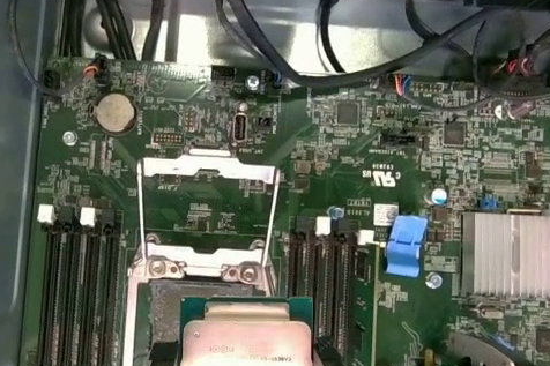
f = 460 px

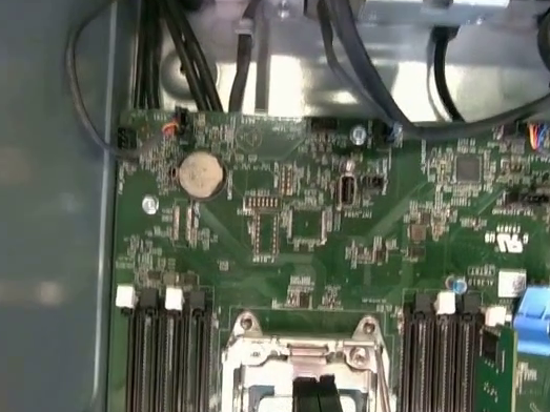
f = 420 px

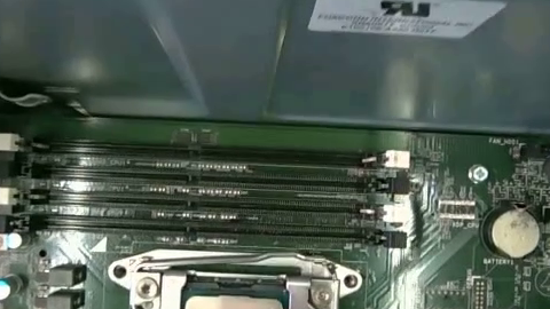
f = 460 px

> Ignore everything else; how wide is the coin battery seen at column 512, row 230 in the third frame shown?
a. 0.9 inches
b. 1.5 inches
a
